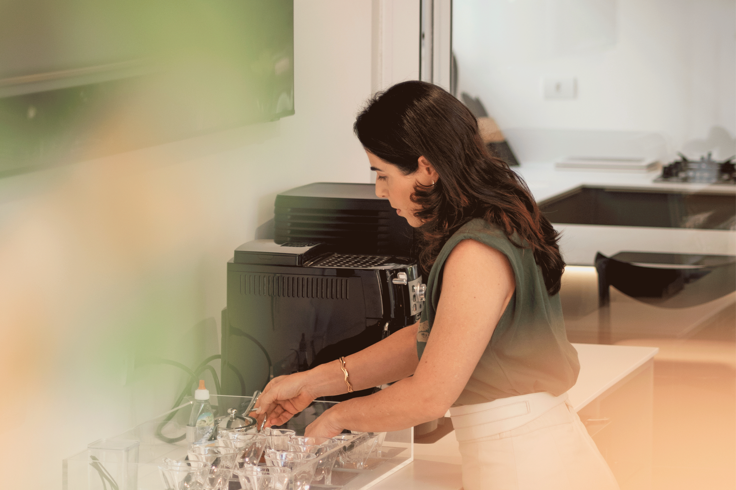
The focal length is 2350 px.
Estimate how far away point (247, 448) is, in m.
3.969
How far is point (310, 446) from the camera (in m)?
3.976
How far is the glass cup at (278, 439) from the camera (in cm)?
399.3
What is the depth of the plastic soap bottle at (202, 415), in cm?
410.7
